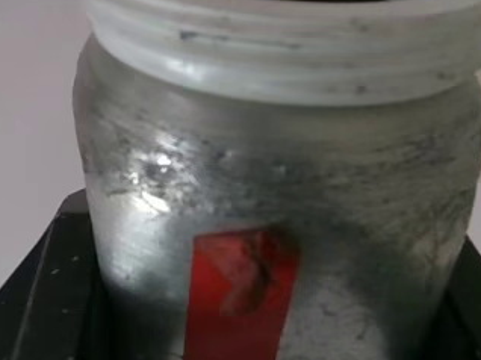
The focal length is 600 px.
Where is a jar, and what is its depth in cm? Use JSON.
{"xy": [283, 204], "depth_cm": 5.5}
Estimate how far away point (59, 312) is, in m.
0.064
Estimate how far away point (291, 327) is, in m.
0.060
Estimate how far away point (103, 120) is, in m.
0.060
